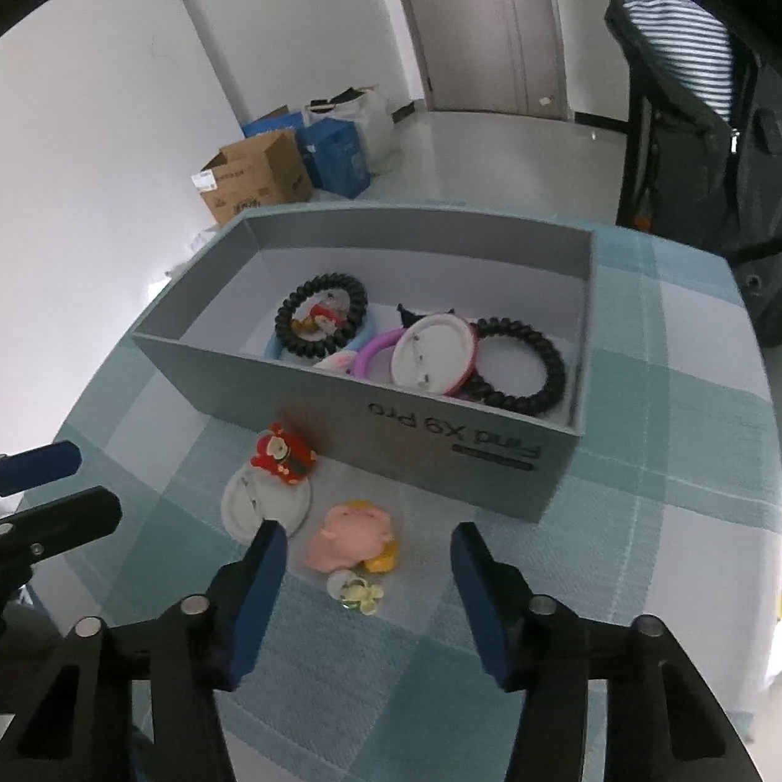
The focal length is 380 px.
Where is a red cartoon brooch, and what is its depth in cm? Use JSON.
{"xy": [286, 457], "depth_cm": 14.8}
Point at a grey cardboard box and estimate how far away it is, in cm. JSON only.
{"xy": [206, 328], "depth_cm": 18.7}
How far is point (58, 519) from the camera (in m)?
0.09
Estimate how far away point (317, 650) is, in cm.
12.0
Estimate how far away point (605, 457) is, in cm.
13.2
